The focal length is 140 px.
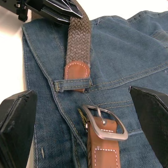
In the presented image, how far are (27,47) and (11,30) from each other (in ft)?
0.195

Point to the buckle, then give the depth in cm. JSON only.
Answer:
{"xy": [104, 120], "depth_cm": 13.2}

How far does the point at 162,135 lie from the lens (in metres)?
0.070

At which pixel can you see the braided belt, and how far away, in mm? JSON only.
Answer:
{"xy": [78, 38], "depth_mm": 192}

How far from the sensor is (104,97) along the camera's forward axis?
178 mm

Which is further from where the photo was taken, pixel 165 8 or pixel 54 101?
pixel 165 8

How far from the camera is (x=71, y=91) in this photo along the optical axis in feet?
0.541

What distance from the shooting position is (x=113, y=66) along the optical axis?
8.69 inches

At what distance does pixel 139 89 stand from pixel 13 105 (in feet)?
0.252

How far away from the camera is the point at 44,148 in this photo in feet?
0.413

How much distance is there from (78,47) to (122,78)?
8.1 centimetres

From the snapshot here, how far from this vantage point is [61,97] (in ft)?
0.506

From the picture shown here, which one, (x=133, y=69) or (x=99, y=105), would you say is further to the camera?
(x=133, y=69)

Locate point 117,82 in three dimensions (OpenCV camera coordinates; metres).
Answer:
(0.047, -0.002, 0.202)

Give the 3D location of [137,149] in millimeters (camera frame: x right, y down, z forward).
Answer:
(56, 69, 150)

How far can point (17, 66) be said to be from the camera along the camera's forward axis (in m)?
0.180

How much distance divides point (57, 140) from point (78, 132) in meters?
0.022

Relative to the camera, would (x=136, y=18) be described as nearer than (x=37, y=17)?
No

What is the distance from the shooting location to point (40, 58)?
0.177 meters
